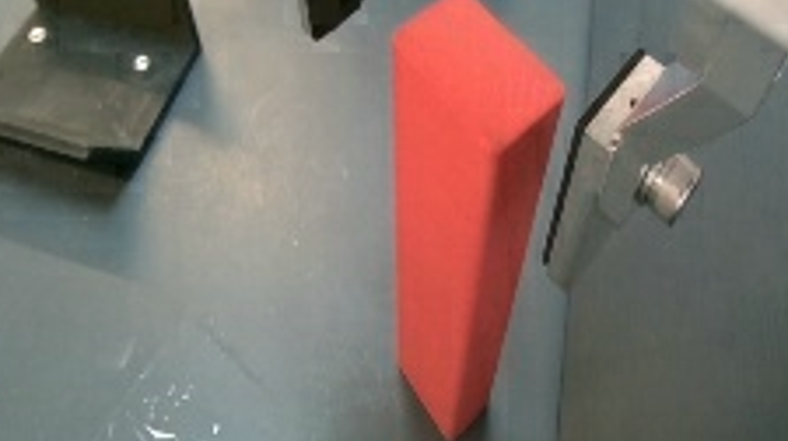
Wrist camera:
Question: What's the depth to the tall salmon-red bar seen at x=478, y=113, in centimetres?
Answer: 13.0 centimetres

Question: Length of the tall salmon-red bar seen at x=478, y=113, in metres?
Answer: 0.137 metres

